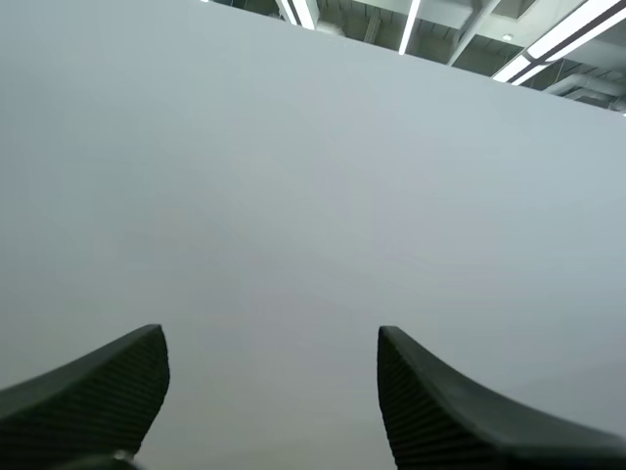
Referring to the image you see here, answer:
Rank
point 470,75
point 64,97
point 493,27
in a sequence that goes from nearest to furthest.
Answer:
point 470,75, point 64,97, point 493,27

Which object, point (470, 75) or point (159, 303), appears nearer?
point (470, 75)

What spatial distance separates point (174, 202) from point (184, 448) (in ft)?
1.10

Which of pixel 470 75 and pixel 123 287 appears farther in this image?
pixel 123 287

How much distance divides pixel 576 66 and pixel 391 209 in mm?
3699

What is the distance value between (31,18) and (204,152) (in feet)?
0.90

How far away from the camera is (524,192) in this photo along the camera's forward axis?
422mm

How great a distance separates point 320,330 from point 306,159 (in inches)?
8.19

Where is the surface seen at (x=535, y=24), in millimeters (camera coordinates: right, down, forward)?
(1372, -1335, 2340)

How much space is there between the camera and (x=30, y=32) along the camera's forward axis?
467mm

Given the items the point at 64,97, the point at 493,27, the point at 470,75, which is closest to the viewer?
the point at 470,75

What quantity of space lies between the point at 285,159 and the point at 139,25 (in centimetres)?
23.9

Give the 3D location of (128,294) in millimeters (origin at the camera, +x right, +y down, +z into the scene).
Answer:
(-245, 72, 494)

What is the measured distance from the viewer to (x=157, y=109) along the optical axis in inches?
18.08

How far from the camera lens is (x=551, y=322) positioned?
1.416ft

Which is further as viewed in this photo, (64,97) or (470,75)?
(64,97)

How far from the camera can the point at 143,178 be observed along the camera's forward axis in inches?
18.57

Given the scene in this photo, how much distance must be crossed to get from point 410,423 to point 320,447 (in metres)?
0.46

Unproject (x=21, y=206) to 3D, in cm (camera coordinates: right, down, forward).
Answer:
(-39.2, -4.4, 49.9)

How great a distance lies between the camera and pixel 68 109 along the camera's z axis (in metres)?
0.47

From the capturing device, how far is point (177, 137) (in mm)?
460

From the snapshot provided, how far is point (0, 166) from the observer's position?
1.624 feet

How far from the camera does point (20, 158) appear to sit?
0.49 meters
